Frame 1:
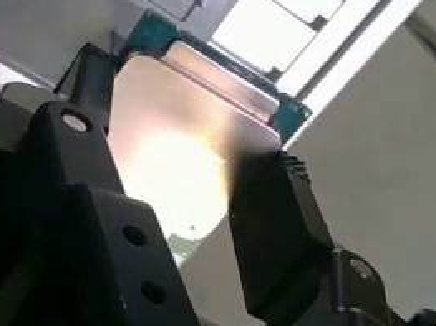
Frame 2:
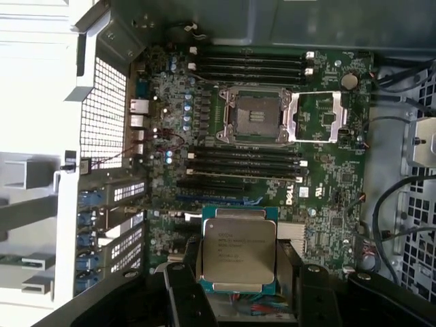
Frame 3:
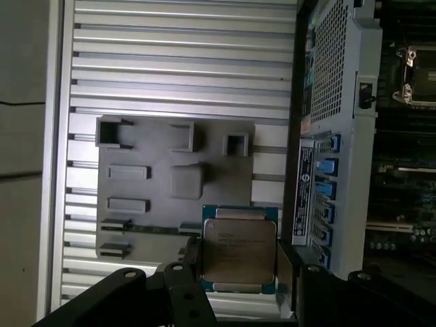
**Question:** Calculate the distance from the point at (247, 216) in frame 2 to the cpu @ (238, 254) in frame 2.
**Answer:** ~0.9 in

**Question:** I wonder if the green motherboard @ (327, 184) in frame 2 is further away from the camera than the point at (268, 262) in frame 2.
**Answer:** yes

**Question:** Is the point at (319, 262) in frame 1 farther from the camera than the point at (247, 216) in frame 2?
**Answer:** no

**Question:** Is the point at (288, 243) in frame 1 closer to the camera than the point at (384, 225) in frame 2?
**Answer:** yes

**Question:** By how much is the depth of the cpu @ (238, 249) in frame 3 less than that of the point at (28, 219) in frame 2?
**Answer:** 7.5 in

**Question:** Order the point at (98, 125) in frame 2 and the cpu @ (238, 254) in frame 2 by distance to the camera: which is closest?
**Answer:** the cpu @ (238, 254) in frame 2

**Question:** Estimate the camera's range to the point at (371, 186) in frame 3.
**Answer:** ~13.9 in

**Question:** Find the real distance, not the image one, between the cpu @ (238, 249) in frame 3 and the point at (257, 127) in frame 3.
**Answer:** ~9.7 in

